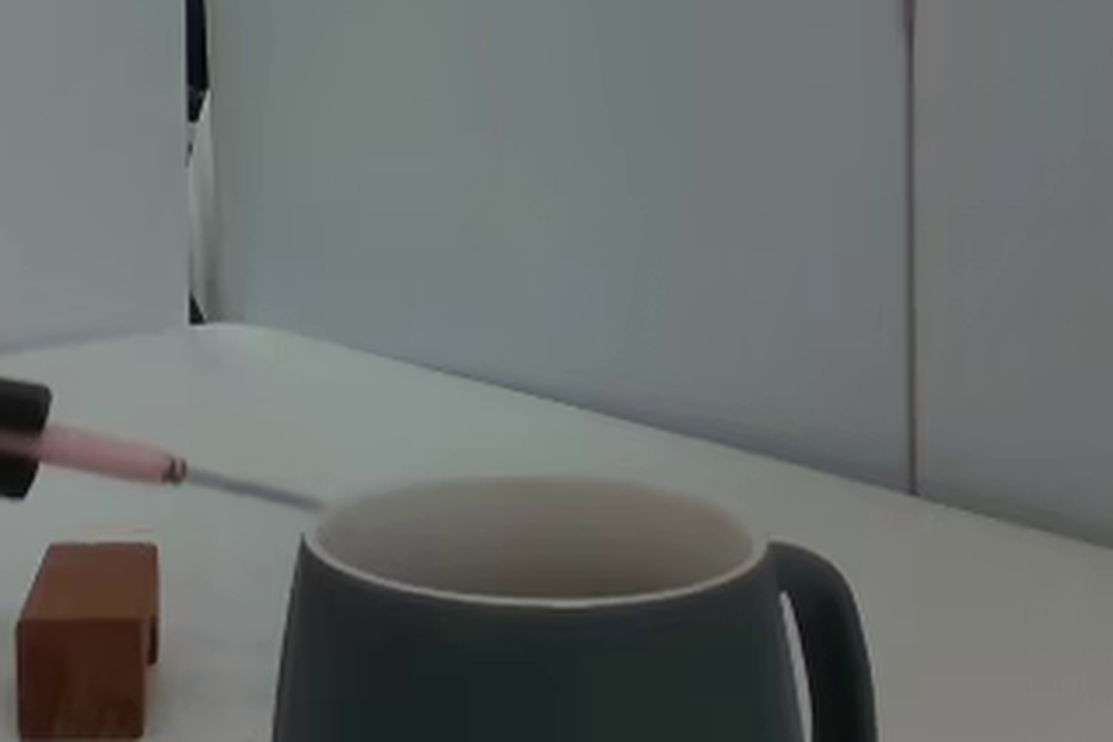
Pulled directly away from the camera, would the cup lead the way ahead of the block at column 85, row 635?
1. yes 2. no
2

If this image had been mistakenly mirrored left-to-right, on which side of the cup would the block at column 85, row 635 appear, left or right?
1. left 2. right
2

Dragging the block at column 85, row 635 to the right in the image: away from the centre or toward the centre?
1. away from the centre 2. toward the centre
2

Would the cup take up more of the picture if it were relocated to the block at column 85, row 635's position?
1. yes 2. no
2

